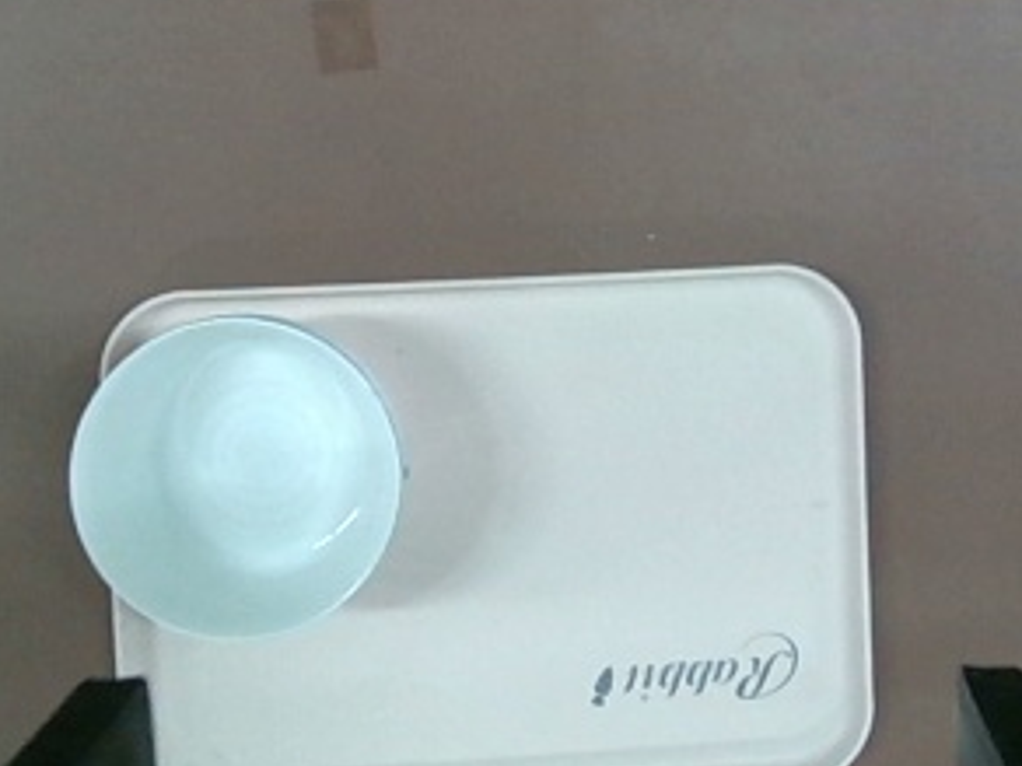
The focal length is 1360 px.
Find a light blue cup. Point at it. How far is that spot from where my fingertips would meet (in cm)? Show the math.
Where the fingertips would meet: pixel (562, 699), depth ≈ 16.4 cm
Light blue cup: pixel (236, 466), depth ≈ 53.4 cm
Forward = object depth − fingertip depth = 53.4 − 16.4 = 37.0 cm
Right of the fingertips ≈ -15.2 cm
Down from the fingertips ≈ 4.8 cm
Distance = √(forward² + right² + down²) = √(37.0² + (-15.2)² + 4.8²) = 40.3 cm
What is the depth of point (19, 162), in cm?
54.2
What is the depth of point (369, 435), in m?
0.524
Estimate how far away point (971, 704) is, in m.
0.142
